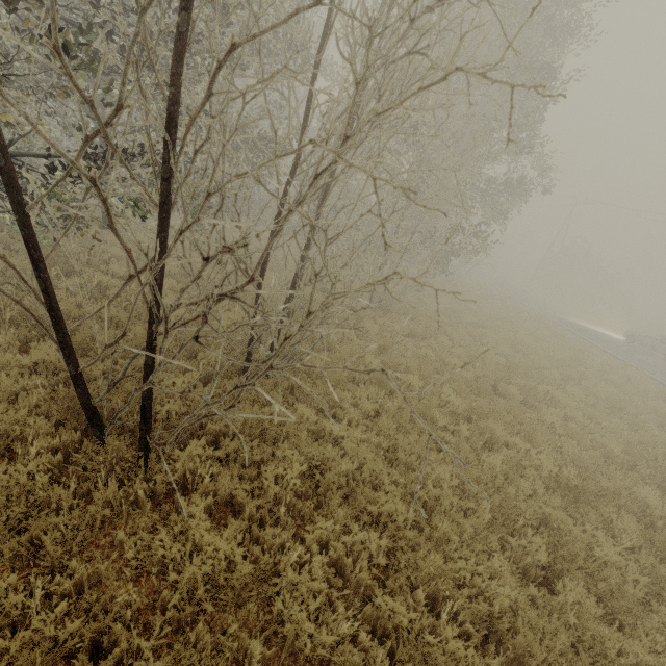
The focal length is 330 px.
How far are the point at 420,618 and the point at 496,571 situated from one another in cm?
136

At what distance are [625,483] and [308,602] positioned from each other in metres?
6.91

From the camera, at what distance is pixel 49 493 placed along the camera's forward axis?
3770 mm

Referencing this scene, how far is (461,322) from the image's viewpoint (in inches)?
631

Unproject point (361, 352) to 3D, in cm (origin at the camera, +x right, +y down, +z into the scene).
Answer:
(20, 13, 229)

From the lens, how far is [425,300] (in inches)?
724

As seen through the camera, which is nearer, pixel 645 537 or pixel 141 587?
pixel 141 587

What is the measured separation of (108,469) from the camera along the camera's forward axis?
432 cm

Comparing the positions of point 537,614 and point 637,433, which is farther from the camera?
point 637,433

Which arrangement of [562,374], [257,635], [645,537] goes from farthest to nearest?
[562,374], [645,537], [257,635]

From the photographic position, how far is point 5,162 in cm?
280

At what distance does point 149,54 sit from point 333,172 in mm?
4116

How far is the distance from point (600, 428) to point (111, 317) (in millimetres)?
13401

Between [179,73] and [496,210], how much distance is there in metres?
18.1

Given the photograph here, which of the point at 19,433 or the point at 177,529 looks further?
the point at 19,433

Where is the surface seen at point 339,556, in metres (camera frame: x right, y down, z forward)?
(0.08, 2.77, 4.13)

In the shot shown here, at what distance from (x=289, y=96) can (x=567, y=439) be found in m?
10.9

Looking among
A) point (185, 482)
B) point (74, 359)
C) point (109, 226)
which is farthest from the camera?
point (185, 482)

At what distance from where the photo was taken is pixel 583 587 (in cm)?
458

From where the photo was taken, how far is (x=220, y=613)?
137 inches

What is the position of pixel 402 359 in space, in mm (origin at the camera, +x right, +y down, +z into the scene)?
(2036, 781, 9797)

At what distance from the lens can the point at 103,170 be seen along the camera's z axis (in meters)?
3.65
